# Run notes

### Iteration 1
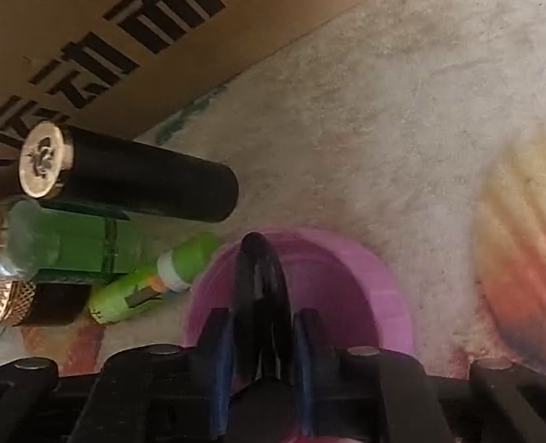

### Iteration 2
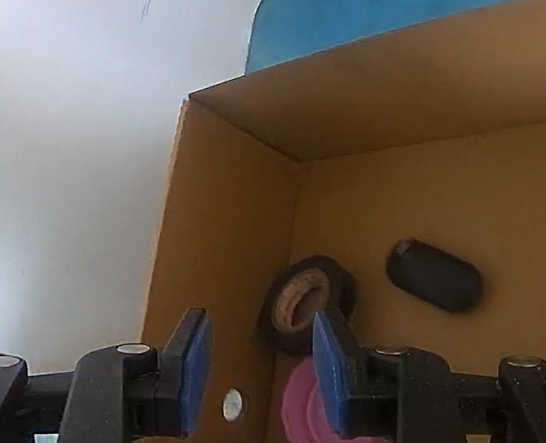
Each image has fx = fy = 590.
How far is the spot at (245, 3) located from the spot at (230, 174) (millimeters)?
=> That's roughly 945 millimetres.
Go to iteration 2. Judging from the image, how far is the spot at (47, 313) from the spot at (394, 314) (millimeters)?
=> Just about 718 millimetres.
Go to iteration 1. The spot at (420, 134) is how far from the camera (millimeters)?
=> About 184 millimetres from the camera.
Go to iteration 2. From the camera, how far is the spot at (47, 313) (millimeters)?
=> 917 millimetres or so.
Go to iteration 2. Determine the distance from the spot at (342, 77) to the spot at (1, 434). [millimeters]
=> Estimated: 280 millimetres.
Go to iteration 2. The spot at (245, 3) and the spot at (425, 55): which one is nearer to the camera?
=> The closer one is the spot at (425, 55).
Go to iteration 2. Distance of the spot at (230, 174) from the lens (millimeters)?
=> Approximately 395 millimetres.
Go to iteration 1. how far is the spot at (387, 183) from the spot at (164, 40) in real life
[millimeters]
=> Around 86 millimetres, point to point.
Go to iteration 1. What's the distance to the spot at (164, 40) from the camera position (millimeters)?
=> Roughly 191 millimetres.
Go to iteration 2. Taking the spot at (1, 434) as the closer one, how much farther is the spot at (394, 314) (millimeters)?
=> Depth difference is 279 millimetres.
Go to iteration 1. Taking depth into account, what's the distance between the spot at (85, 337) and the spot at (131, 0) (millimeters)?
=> 164 millimetres
